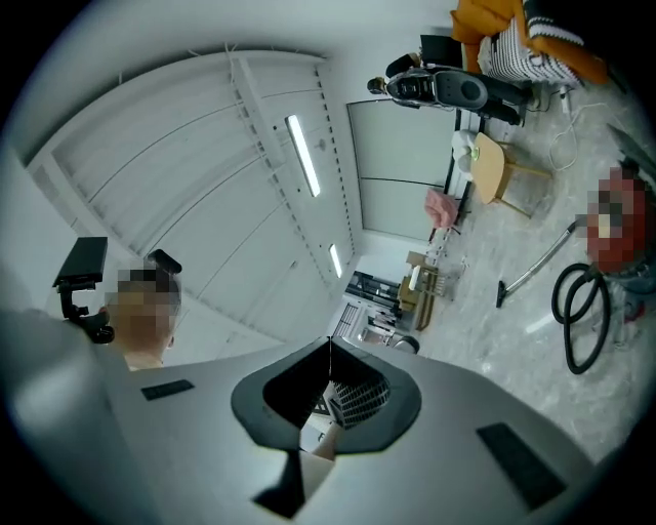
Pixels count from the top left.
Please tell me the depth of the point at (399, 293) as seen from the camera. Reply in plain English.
The image puts the point at (399, 293) at a depth of 522 centimeters.
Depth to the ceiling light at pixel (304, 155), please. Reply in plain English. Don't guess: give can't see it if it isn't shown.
By my estimate, the ceiling light at pixel (304, 155) is 186 centimeters from the camera.
